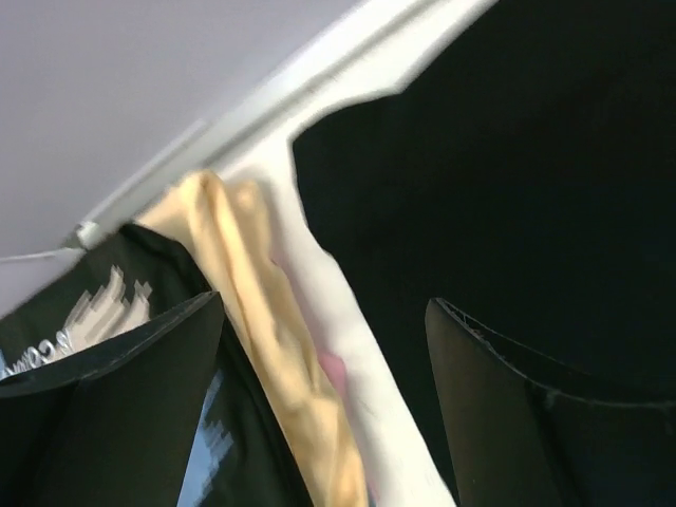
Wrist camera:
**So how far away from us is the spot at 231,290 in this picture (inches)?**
9.3 in

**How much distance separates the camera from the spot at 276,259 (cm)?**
27.8 cm

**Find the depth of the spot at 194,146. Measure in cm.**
29.9 cm

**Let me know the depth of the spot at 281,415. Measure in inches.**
9.4 in

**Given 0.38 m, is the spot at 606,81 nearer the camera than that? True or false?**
True

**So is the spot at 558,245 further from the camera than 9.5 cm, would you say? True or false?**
True

